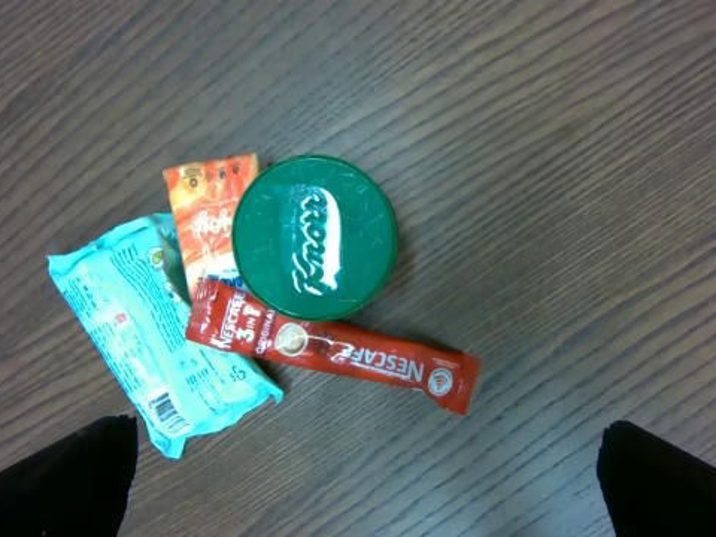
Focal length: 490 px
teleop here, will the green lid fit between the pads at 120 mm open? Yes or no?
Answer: yes
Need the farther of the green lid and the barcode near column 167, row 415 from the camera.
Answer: the barcode
